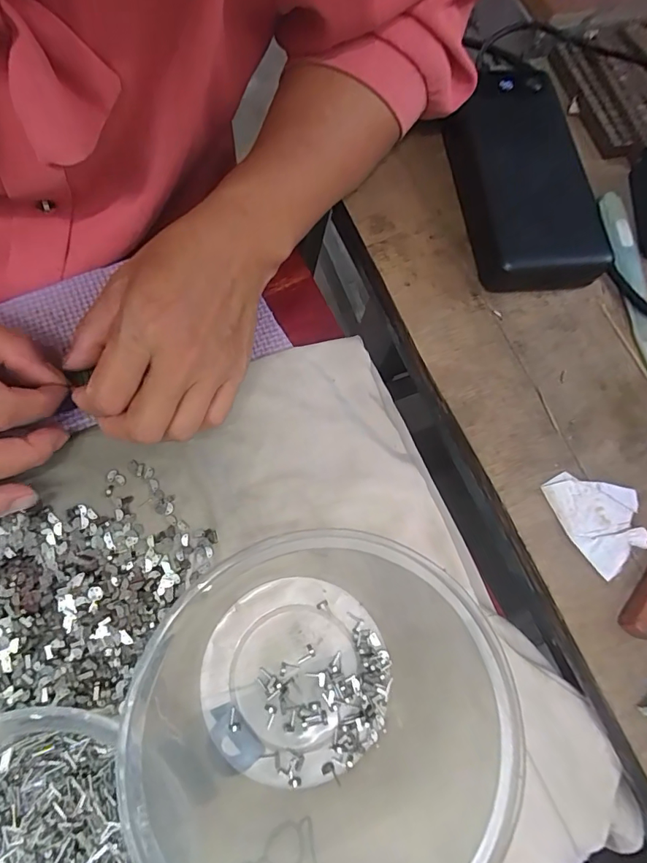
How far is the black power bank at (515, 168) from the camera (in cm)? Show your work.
Endpoints: (493, 70), (552, 290)
Actual size: about 14.4 cm
Size in the image = sqrt((552 - 493)^2 + (290 - 70)^2) = 228 px
Focal length: about 460 px
Distance = focal length * actual size / size in the image = 460 * 14.4 / 228 = 29.1 cm
